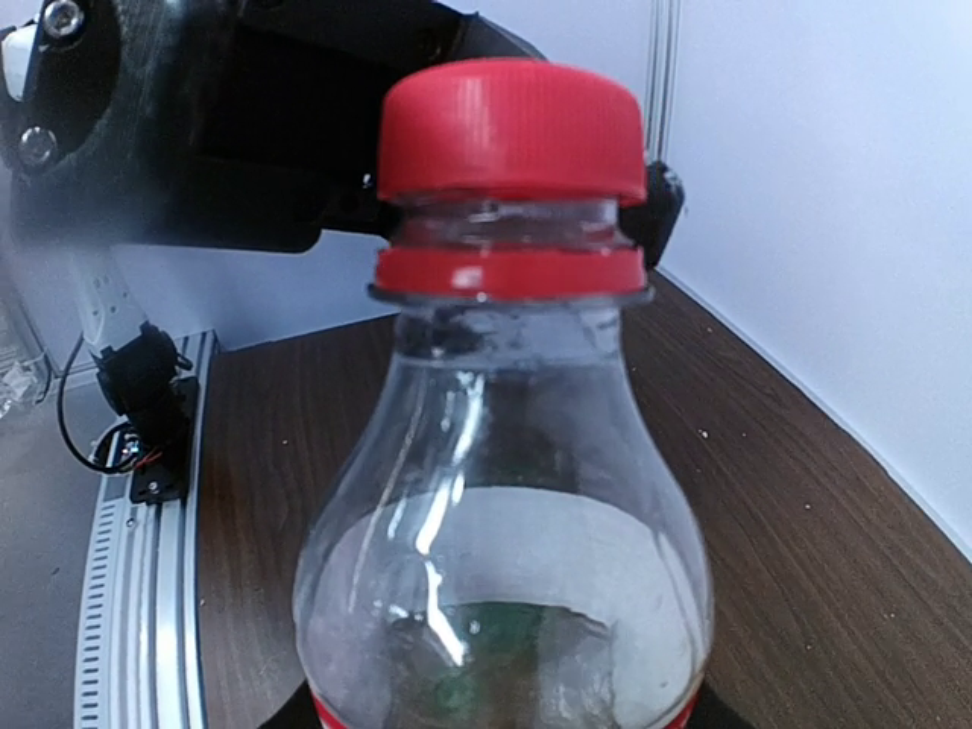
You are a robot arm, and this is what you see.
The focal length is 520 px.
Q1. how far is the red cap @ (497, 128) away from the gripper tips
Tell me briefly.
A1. 0.089 meters.

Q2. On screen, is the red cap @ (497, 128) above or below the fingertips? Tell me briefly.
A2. In the image, the red cap @ (497, 128) is above the fingertips.

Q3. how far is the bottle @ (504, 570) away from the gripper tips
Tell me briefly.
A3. 0.045 meters.

